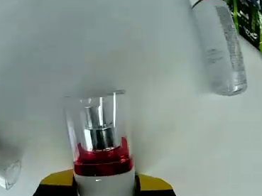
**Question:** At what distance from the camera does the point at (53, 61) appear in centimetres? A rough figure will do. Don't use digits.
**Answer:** Ten centimetres

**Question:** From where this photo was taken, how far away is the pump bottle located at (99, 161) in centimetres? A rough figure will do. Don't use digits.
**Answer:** Eight centimetres

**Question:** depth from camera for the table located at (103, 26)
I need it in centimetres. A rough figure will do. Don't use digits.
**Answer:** Ten centimetres

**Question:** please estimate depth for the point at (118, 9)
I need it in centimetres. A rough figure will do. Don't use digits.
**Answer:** Eleven centimetres

